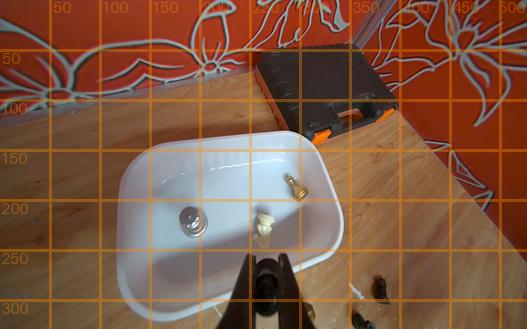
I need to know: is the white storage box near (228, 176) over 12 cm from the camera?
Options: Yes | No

Yes

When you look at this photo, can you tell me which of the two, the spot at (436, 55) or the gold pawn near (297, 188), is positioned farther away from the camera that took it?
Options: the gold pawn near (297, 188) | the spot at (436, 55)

the spot at (436, 55)

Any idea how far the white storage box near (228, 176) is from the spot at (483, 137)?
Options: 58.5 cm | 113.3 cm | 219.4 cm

58.5 cm

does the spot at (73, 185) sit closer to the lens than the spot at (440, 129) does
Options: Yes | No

Yes

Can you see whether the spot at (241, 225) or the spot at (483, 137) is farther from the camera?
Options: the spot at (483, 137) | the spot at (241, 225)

the spot at (483, 137)

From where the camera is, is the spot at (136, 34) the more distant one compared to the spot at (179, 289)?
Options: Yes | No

Yes

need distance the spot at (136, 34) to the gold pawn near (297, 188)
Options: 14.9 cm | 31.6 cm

31.6 cm

